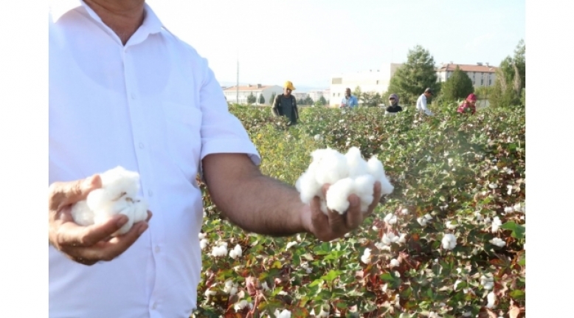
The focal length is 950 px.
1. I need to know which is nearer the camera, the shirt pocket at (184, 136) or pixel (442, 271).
the shirt pocket at (184, 136)
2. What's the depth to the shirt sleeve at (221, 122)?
181.4 centimeters
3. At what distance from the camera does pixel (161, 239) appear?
164.8 centimeters
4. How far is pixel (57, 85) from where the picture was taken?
162.3 centimeters
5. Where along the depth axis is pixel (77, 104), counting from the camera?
162.6 centimeters
